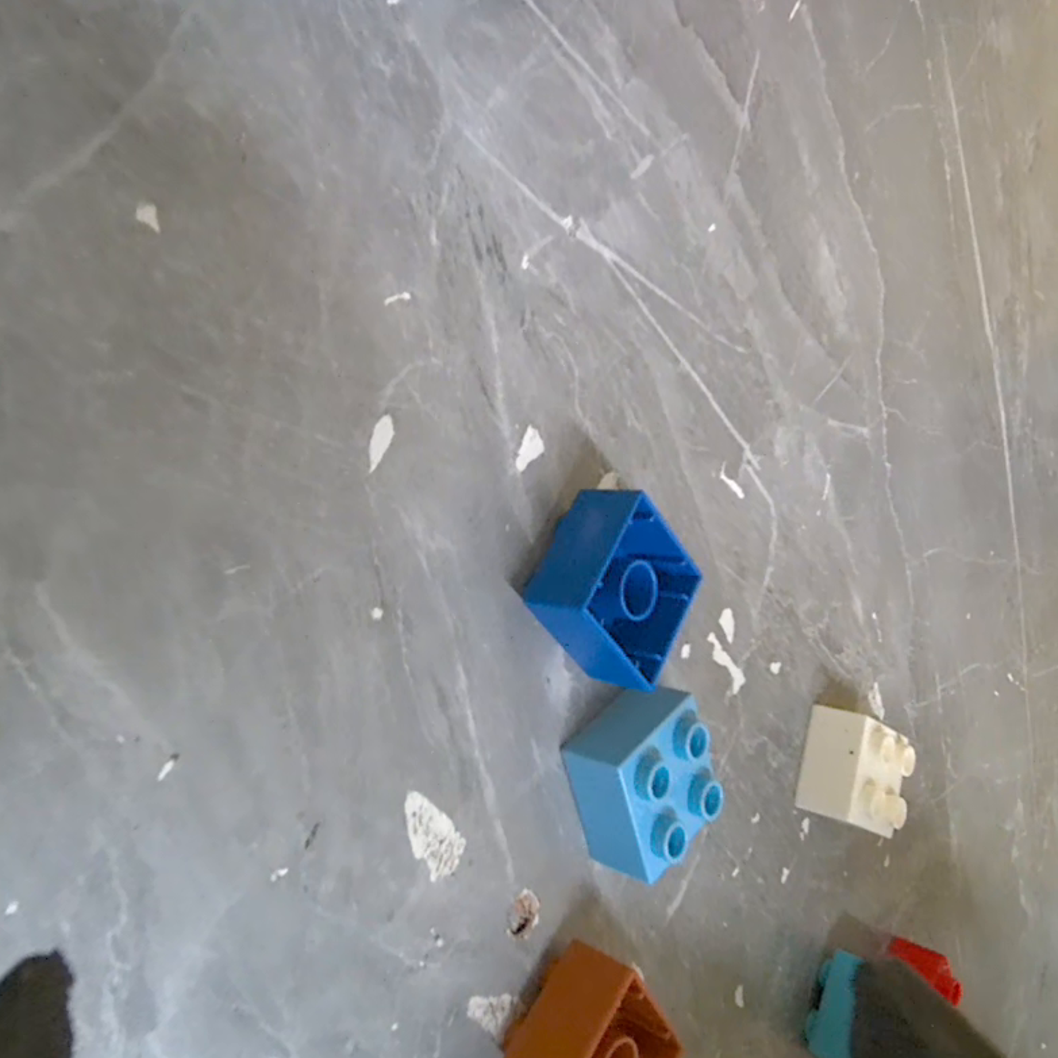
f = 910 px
Operator: Width across the white brick at 853,766, please. (Unit: millimetres)
Robot: 34 mm
Operator: Which one is closer up, the white brick at 853,766 or the orange-brown brick at 597,1050?
Robot: The orange-brown brick
